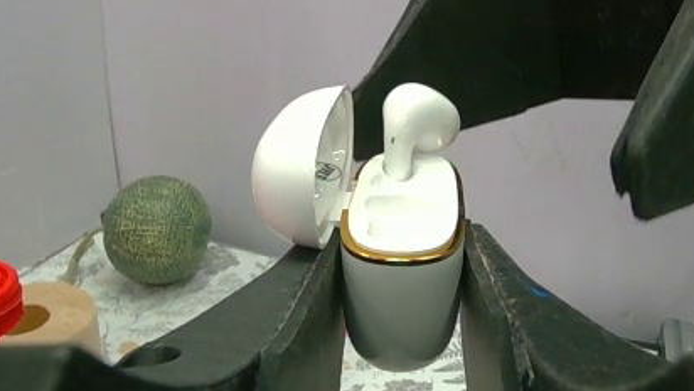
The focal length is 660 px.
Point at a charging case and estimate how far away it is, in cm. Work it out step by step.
Position in the image: (401, 228)
Edges: (293, 101), (454, 327)
Size in the image = sqrt((454 - 293)^2 + (327 - 101)^2) = 277 px
Physical size: about 5.1 cm
Depth = focal length * physical size / size in the image = 660 * 5.1 / 277 = 12.2 cm
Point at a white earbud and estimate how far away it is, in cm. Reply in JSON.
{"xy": [420, 118], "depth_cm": 14.4}
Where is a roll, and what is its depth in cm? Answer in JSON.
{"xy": [61, 312], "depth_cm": 53.5}
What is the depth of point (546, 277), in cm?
78.7
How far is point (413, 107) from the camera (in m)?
0.144
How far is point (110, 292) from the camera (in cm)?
74.1
